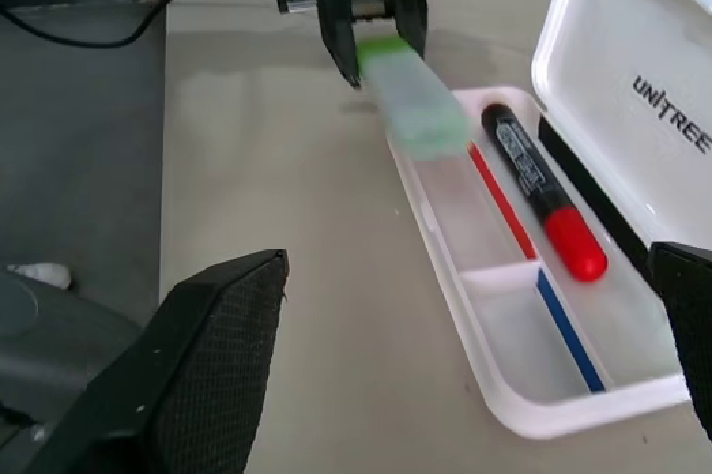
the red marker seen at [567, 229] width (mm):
17
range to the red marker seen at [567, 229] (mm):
242
